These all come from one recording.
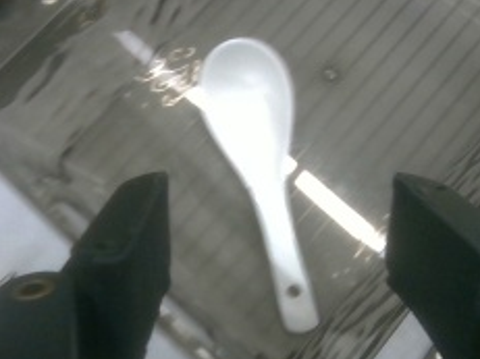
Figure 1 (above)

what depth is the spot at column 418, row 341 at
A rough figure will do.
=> 21 centimeters
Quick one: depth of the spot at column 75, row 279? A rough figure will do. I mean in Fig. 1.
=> 7 centimeters
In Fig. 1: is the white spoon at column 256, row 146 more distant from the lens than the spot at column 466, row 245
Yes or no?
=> Yes
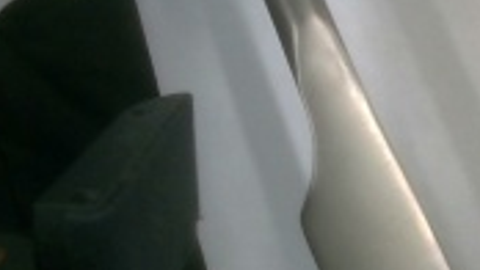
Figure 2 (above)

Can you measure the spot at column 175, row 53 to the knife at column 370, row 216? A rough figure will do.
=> 11 centimeters
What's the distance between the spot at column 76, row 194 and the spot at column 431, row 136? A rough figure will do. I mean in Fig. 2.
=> 12 centimeters
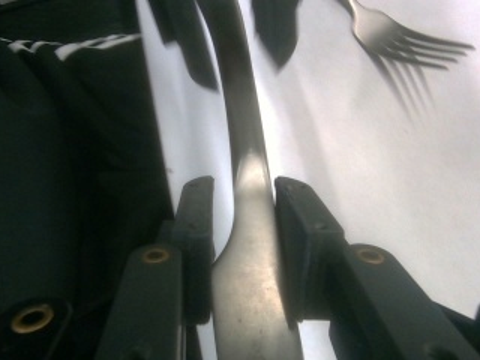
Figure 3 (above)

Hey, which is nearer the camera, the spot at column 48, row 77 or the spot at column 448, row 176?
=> The spot at column 448, row 176
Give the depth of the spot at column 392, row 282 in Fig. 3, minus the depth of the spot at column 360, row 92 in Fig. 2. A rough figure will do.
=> -5 centimeters
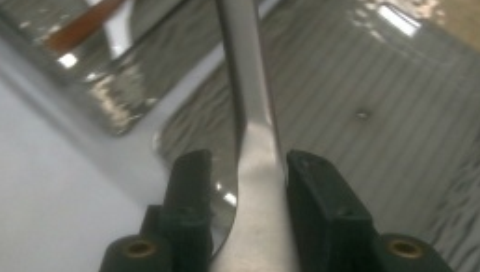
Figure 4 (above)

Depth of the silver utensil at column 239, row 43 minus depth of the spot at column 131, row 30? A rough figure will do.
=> -21 centimeters
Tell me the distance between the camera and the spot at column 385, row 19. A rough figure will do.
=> 33 centimeters
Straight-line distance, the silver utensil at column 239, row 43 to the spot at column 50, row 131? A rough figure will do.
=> 22 centimeters
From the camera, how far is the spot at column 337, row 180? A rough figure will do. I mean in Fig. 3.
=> 18 centimeters
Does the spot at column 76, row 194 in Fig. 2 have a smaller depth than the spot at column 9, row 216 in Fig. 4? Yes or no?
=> Yes
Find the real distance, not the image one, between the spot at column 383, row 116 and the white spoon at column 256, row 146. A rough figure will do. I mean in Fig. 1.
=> 7 centimeters
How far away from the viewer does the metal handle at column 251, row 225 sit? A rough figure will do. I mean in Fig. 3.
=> 8 centimeters
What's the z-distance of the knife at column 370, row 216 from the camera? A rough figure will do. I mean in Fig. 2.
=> 11 centimeters
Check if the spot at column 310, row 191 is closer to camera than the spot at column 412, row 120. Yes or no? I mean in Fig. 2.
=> Yes
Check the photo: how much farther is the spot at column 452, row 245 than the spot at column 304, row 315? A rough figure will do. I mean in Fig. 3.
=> 9 centimeters
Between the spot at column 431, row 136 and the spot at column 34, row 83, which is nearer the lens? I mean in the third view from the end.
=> The spot at column 431, row 136
